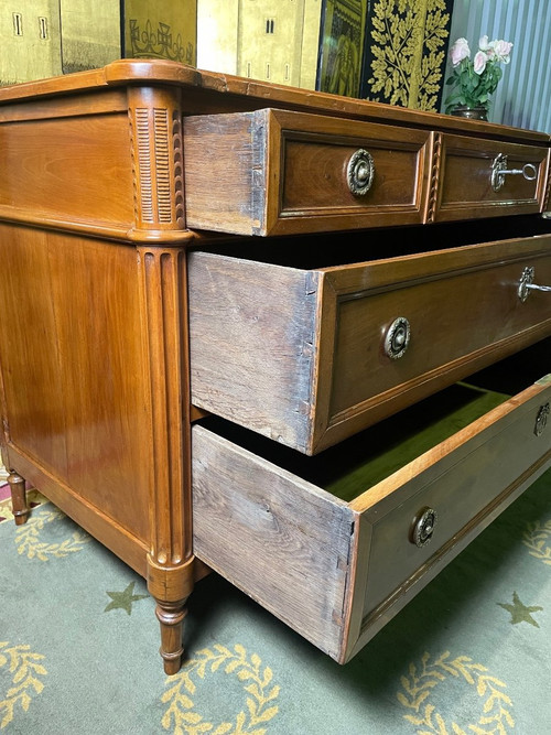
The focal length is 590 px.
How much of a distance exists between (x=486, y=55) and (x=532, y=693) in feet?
4.42

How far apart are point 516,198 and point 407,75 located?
64 cm

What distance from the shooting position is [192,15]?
1.01 metres

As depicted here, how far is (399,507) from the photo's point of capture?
22.3 inches

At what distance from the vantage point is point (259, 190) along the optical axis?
525 millimetres

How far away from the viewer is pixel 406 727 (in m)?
0.70

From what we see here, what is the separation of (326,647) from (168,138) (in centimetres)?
51

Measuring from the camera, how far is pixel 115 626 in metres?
0.84

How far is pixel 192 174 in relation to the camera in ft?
1.89

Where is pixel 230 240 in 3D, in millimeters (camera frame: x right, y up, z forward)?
(-49, 138, 642)

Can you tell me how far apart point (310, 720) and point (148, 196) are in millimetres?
623

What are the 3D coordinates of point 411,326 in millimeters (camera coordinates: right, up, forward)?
(151, 45, 654)

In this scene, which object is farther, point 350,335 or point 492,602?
point 492,602

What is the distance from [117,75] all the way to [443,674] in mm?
803

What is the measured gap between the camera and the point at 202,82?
0.54 metres

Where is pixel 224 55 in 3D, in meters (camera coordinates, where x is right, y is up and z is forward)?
(-0.09, 0.57, 1.08)

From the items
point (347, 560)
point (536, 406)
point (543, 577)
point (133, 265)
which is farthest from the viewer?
point (543, 577)

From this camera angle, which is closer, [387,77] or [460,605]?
[460,605]

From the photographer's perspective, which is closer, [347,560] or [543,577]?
[347,560]

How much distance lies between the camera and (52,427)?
0.89 m

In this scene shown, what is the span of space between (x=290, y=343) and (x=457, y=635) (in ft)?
1.88

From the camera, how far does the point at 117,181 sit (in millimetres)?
616

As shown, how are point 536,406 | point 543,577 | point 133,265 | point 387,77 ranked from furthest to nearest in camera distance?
point 387,77 > point 543,577 > point 536,406 > point 133,265
